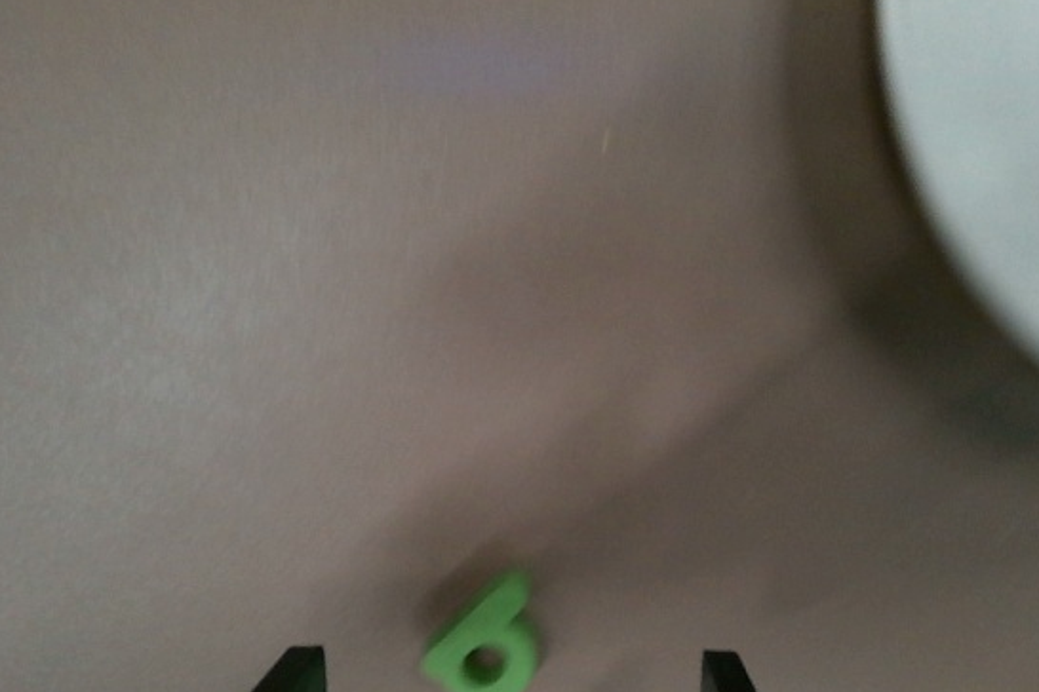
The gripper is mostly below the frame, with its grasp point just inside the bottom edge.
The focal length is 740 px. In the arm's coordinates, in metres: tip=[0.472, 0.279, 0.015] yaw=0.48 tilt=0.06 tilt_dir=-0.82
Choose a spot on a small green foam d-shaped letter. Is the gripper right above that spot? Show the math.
Small green foam d-shaped letter: pixel (480, 656)
Going straight down, the gripper lands at: (522, 637)
Gap right in the image ≈ -0.011 m
Gap up in the image ≈ -0.008 m
Image right, in the arm's axes = (cos(yaw), sin(yaw)) = (cos(0.48), sin(0.48)) = (0.887, 0.462)
Image up, in the arm's axes = (-sin(yaw), cos(yaw)) = (-0.462, 0.887)
Move = gap right * image right + gap up * image up = -0.011 * (0.887, 0.462) + (-0.008) * (-0.462, 0.887) = (-0.006, -0.012) m
Goal = tip + move = (0.472, 0.279) + (-0.006, -0.012) = (0.466, 0.267) m
Distance to move = sqrt((-0.006)^2 + (-0.012)^2) = 0.013 m
Lined up (within 0.02 m)? 0.013 < 0.02, so yes
